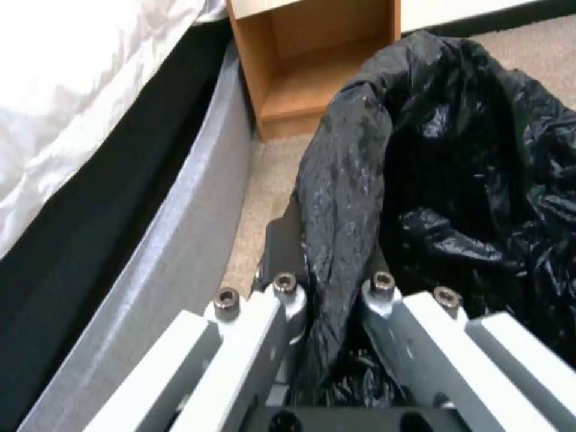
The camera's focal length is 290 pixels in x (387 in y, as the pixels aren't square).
[request] Would pixel 94,116 be farther from the viewpoint than pixel 498,196? (Y/N)
[reply] Y.
[request] How far back from the lens is pixel 451,326 in m?
[reply] About 0.074 meters.
[request] Pixel 359,150 — depth in m?
[reply] About 0.113 meters.
[request] Pixel 451,326 and pixel 249,340: distance in m?
[reply] About 0.052 meters.
[request] Looking from the camera, how much further away is pixel 297,92 than pixel 344,95 in m?
[reply] About 0.756 meters.
[request] How far away does pixel 249,340 sit from the point where this was shot in m?
[reply] About 0.074 meters.
